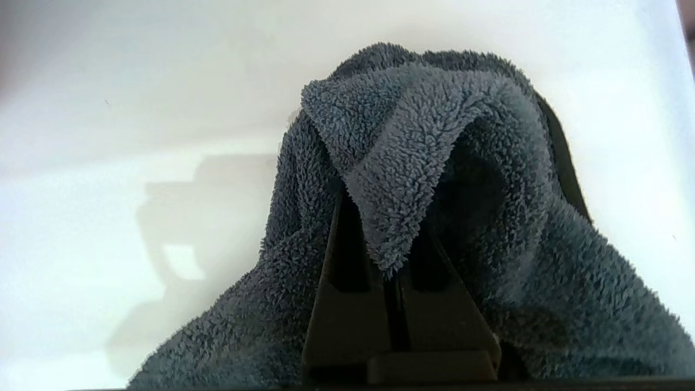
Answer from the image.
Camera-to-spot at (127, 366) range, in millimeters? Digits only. 160
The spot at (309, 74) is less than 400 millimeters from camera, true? yep
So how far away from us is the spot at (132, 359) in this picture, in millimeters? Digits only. 159
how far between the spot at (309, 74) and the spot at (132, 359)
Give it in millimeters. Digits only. 152
